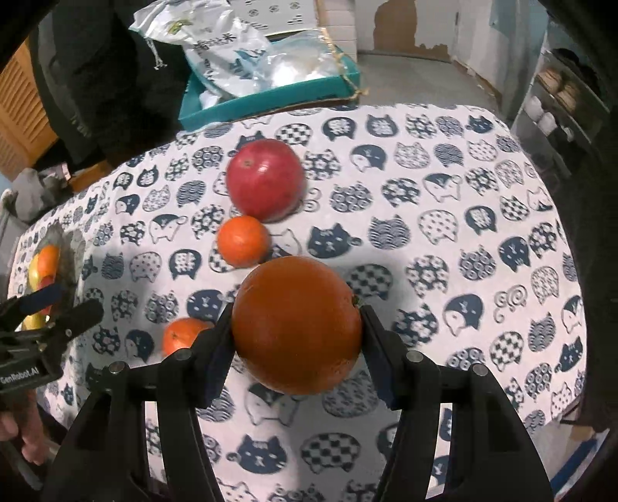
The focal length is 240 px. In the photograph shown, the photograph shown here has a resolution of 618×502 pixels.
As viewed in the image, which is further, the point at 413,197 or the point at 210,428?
the point at 413,197

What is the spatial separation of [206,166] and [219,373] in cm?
24.6

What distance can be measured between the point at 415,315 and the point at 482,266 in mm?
83

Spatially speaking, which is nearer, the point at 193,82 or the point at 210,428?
the point at 210,428

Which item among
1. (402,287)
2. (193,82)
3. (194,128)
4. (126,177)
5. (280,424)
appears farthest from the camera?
(193,82)

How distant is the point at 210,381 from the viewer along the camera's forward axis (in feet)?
0.221

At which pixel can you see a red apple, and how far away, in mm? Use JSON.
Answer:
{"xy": [265, 179], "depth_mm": 181}

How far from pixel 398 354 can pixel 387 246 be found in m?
0.141

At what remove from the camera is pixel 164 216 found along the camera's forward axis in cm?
24.1

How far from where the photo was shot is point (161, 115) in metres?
0.507

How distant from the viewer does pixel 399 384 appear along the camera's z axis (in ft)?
0.204

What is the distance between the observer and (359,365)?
16.2 cm

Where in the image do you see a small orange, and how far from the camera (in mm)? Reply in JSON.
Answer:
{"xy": [181, 335], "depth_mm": 153}

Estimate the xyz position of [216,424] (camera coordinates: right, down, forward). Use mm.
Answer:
(-67, 141, 146)

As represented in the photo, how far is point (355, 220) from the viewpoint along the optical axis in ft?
0.712

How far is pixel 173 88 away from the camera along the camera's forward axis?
419 mm

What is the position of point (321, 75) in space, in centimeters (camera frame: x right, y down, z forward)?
(4.3, -32.7, 35.8)

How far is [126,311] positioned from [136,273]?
1.70 inches

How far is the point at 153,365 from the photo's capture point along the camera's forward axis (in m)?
0.068
